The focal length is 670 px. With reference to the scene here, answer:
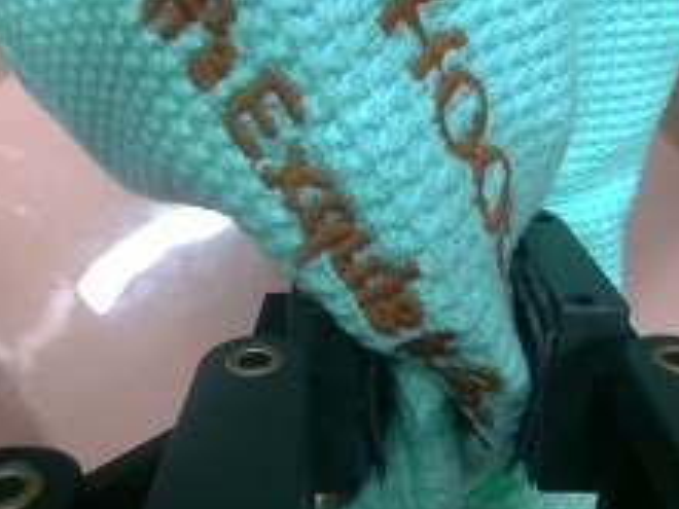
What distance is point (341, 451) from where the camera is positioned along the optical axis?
0.083 meters

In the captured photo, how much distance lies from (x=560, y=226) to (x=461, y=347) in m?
0.032

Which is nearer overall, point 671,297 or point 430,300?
point 430,300

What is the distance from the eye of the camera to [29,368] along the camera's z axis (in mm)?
182

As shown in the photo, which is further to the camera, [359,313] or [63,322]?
[63,322]

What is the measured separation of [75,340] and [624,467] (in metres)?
0.149

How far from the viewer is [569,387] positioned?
0.263 feet

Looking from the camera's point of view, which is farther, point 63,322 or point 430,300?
point 63,322

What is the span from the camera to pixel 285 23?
6.0cm

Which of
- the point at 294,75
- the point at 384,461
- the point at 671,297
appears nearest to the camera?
the point at 294,75

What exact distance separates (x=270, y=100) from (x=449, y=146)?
1.8 centimetres

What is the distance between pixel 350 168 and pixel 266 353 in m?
0.026

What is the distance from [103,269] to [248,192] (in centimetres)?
12.8

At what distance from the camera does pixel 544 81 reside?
7.0cm

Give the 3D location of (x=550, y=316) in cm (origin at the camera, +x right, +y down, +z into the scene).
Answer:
(2.6, 0.8, 8.0)

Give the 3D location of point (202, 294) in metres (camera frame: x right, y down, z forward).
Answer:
(-0.036, 0.011, 0.181)

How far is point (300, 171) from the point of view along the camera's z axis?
67 mm

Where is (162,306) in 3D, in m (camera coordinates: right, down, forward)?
(-0.047, 0.014, 0.181)

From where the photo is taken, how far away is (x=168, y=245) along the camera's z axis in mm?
184

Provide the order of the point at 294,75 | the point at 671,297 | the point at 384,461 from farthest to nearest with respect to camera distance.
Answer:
the point at 671,297
the point at 384,461
the point at 294,75

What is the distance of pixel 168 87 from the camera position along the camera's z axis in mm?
65

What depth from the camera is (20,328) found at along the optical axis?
184 millimetres
